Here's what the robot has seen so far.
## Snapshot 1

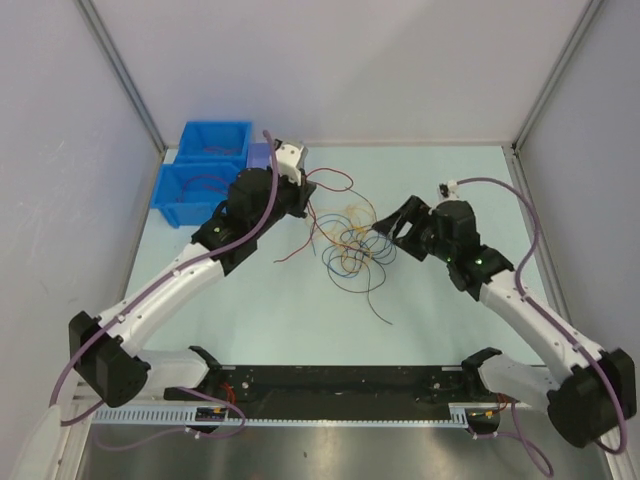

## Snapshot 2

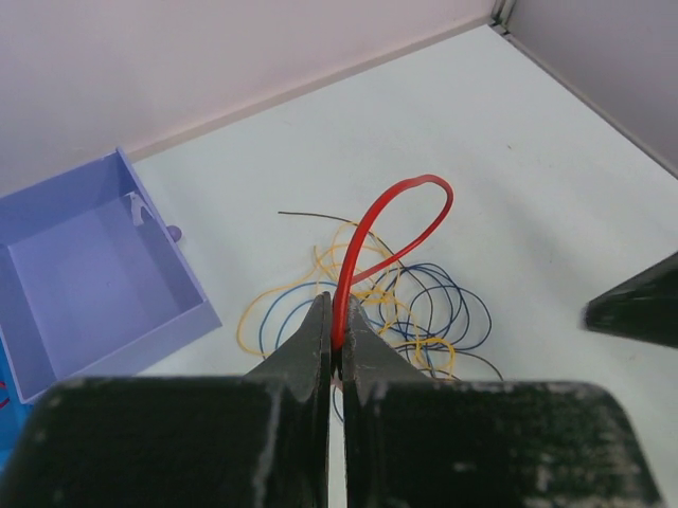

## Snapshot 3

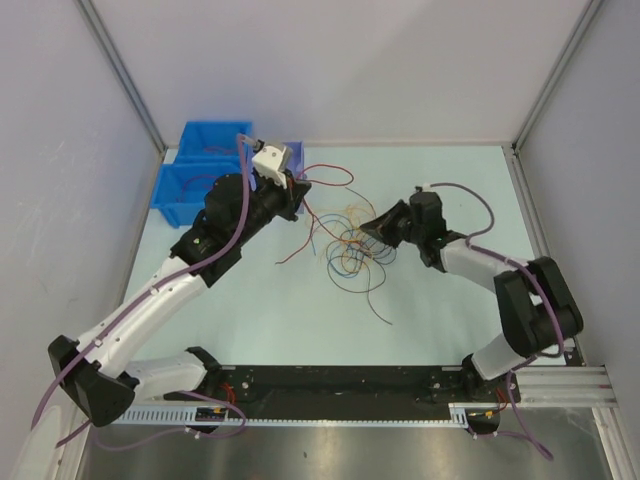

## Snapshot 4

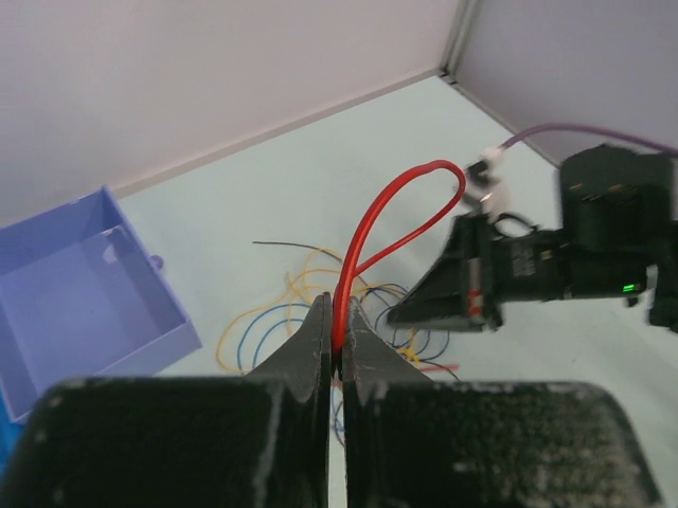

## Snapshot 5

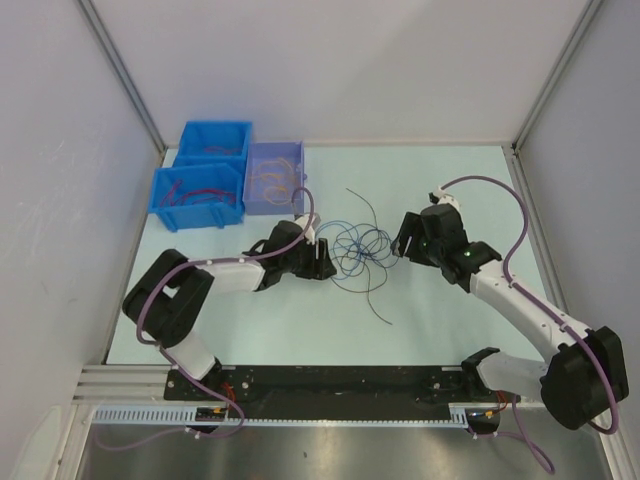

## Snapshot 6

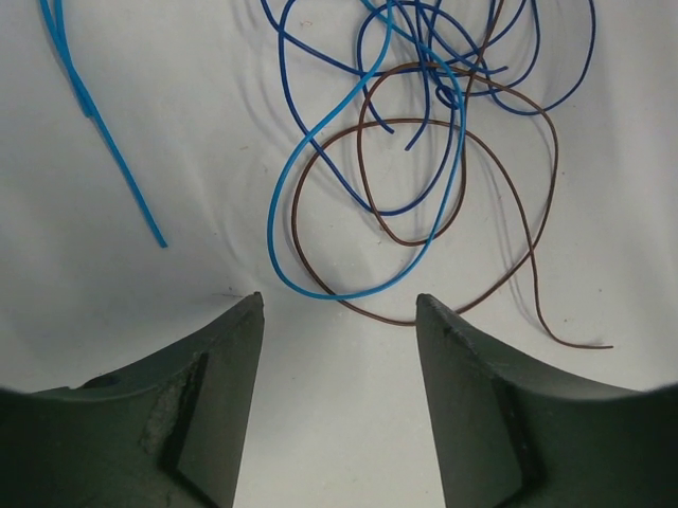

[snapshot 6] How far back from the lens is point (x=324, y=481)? I'd estimate 18.1 centimetres.
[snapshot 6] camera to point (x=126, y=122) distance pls It's about 13.4 centimetres away.
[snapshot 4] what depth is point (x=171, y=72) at Roughly 53.4 centimetres.
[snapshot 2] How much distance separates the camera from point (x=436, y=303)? Roughly 47.4 centimetres from the viewpoint.
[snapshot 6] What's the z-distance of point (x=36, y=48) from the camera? I'd estimate 12.1 centimetres.
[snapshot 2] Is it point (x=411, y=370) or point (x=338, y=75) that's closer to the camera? Closer: point (x=411, y=370)
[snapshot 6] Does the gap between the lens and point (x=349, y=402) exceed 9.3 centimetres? yes
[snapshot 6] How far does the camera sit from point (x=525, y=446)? Looks like 6.3 centimetres.
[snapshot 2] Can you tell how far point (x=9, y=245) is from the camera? I'd say 47.1 centimetres.
